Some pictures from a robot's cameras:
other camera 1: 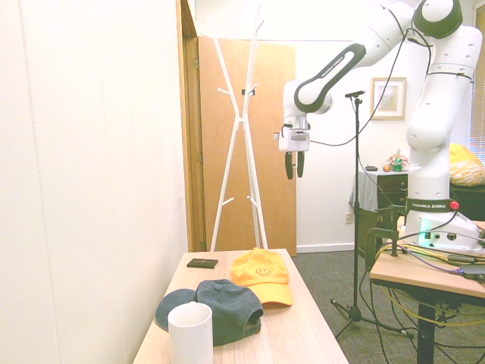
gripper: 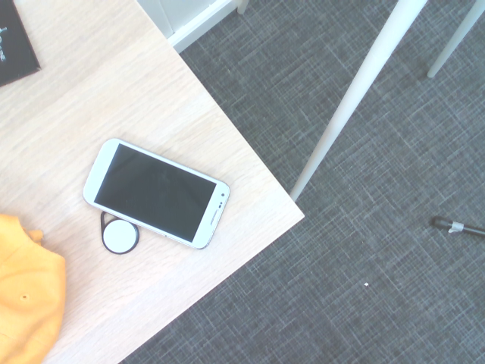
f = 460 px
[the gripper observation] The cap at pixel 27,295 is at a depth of 37.7 cm.
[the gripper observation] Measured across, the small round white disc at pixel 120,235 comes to 3.7 cm.
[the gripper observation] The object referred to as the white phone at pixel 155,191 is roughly 13.0 cm long.
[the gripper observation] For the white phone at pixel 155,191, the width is 6.7 cm.
